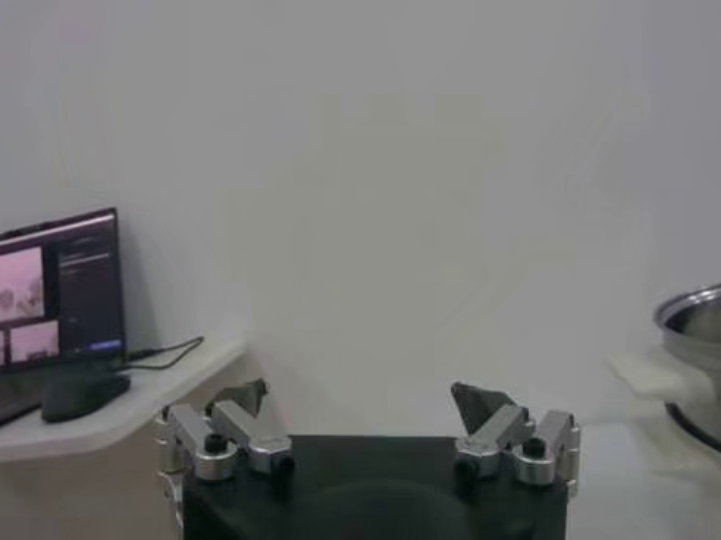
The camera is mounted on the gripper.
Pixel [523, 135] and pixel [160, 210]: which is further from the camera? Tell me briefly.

Pixel [160, 210] is deeper.

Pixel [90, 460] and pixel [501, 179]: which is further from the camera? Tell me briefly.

Pixel [90, 460] is deeper.

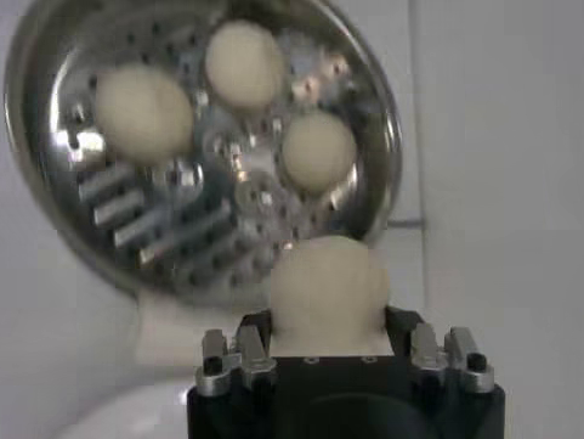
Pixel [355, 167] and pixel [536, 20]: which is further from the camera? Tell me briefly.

Pixel [536, 20] is deeper.

